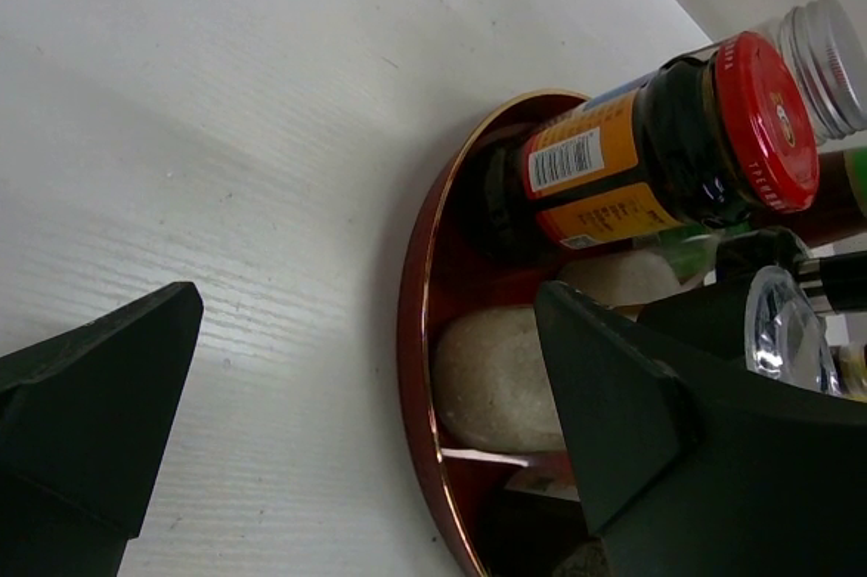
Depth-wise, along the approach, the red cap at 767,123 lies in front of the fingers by 6.5 cm.
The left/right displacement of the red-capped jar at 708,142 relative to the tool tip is 11.4 cm right.
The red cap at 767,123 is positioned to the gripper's right.
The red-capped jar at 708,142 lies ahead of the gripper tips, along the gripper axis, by 6.3 cm.
